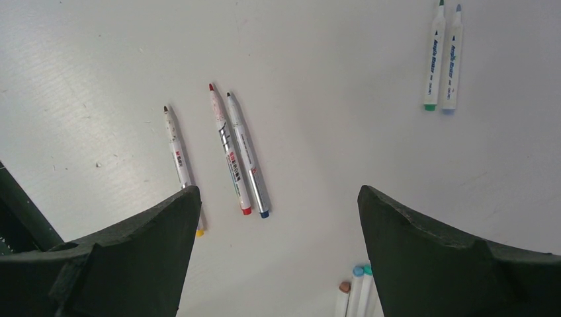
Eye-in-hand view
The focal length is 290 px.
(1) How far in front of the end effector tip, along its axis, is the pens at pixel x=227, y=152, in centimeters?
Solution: Around 10.0 cm forward.
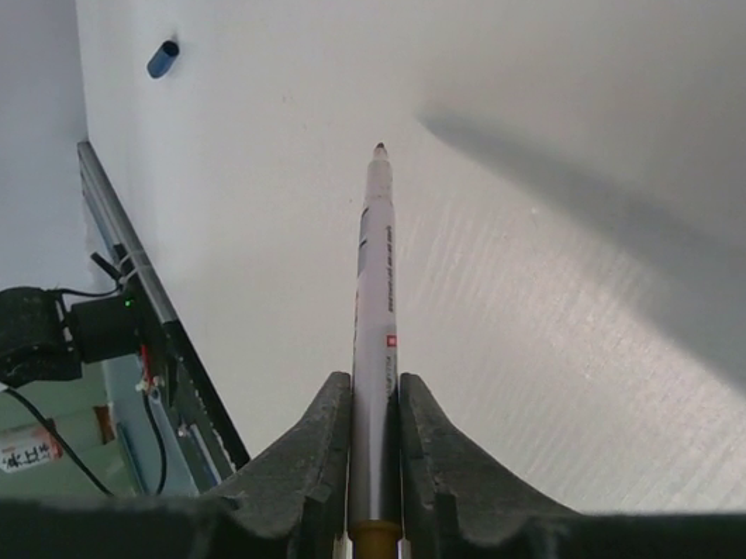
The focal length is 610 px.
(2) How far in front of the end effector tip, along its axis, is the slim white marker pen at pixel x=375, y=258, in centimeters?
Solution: Around 2.9 cm forward.
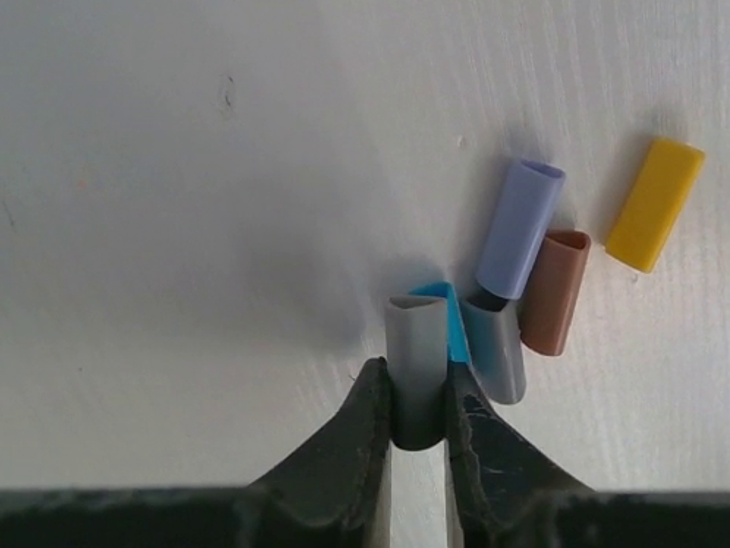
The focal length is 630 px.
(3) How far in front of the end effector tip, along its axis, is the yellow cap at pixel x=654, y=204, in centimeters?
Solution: Around 2.9 cm forward.
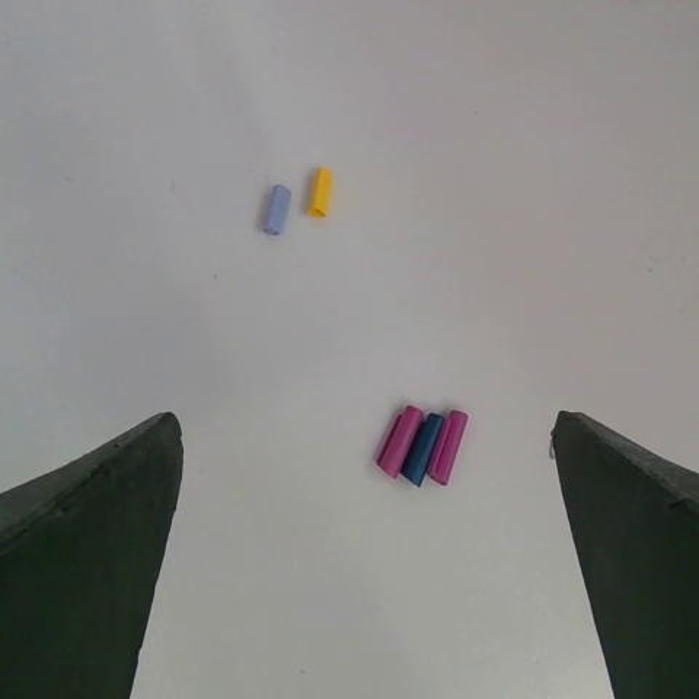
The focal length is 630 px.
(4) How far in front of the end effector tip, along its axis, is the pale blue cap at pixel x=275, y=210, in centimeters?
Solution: Around 24.4 cm forward.
